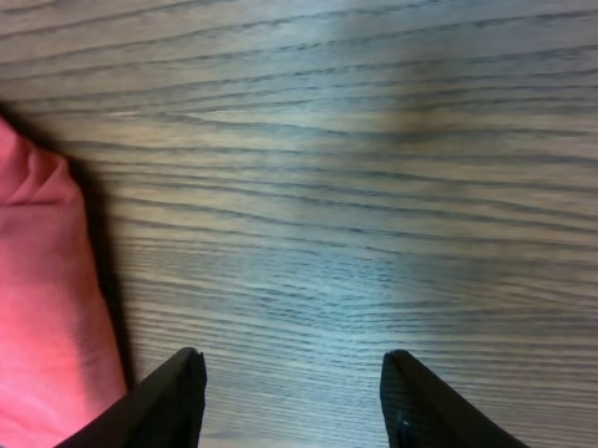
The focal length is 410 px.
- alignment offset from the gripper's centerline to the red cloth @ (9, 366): left 0.116 m, down 0.051 m
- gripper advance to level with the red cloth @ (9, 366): 0.052 m
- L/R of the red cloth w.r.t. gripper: left
